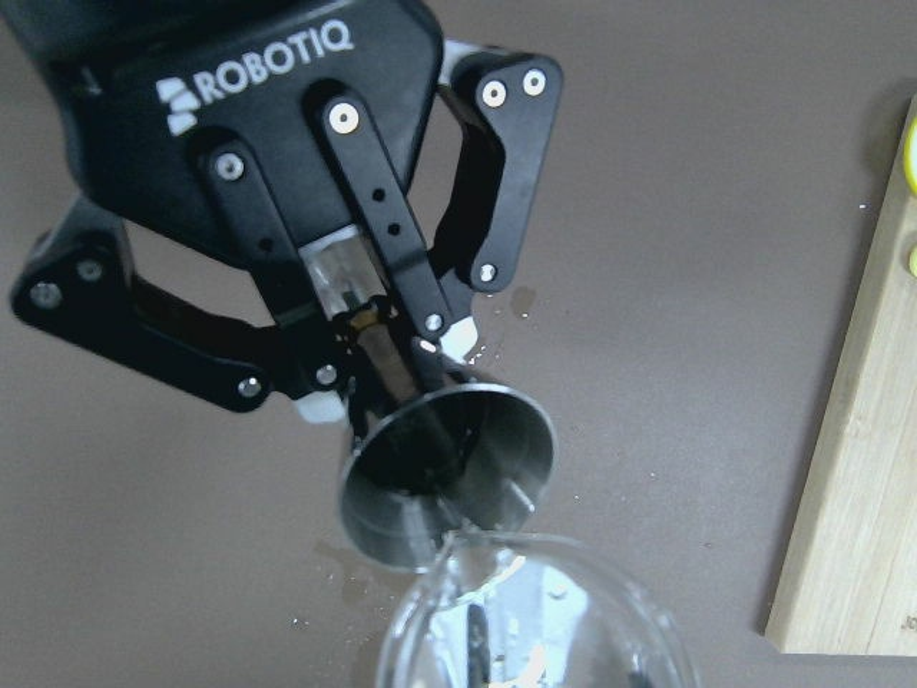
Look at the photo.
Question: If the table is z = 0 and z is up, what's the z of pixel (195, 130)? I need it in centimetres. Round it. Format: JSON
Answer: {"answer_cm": 17}

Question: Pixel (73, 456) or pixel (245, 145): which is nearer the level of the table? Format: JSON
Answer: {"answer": "pixel (73, 456)"}

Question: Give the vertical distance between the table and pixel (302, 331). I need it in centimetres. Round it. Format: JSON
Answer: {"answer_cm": 15}

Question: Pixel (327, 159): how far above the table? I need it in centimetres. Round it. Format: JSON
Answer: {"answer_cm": 16}

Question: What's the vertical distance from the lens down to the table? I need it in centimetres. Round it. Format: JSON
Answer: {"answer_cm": 32}

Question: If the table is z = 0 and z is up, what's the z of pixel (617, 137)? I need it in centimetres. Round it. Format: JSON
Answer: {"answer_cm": 0}

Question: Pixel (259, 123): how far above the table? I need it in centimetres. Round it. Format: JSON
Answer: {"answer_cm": 17}

